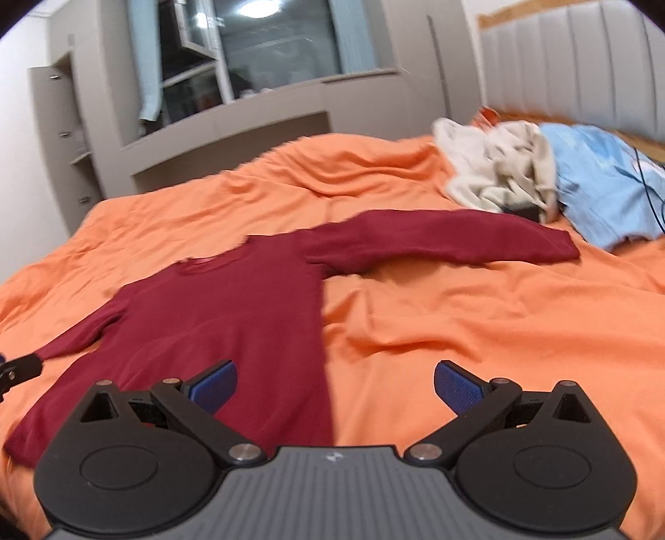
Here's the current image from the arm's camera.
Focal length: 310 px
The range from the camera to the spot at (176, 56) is 169.8 cm.
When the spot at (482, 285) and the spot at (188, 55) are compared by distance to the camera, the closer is the spot at (482, 285).
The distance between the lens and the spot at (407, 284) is 39.4 cm.
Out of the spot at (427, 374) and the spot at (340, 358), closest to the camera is the spot at (427, 374).
